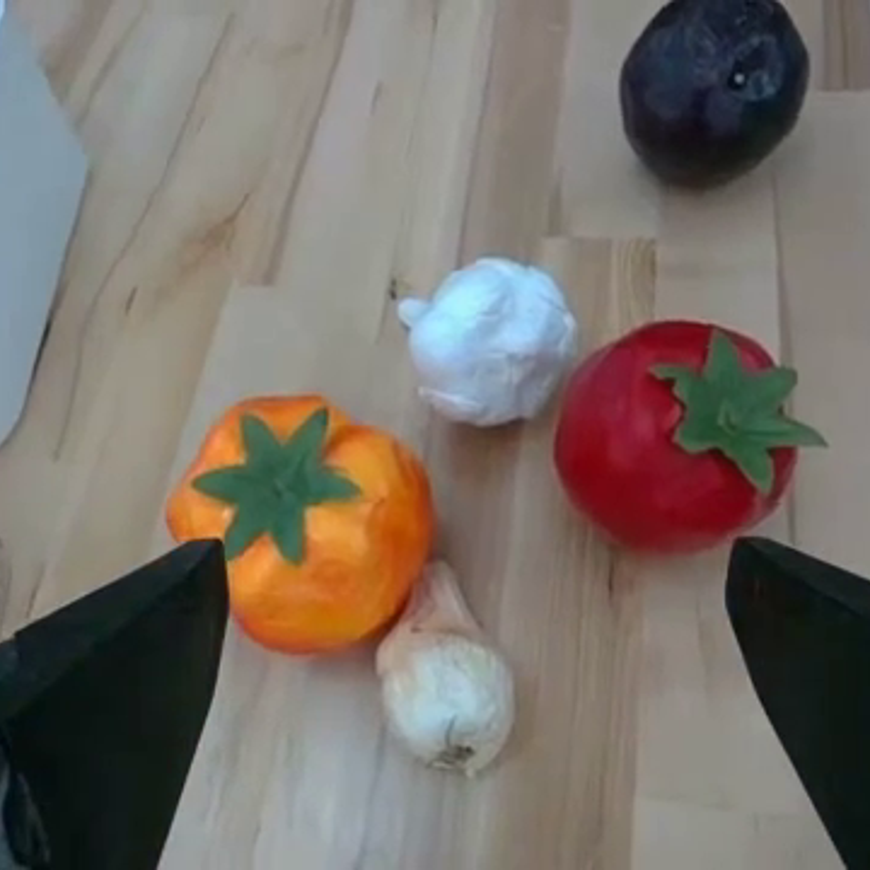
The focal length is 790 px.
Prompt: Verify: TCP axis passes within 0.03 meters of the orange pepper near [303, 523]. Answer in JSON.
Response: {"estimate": false}

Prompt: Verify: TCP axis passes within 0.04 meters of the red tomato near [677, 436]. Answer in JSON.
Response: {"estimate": false}

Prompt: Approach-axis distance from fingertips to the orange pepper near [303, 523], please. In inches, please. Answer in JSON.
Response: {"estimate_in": 3.8}

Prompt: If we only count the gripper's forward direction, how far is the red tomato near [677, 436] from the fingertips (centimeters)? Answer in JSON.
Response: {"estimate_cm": 9.3}

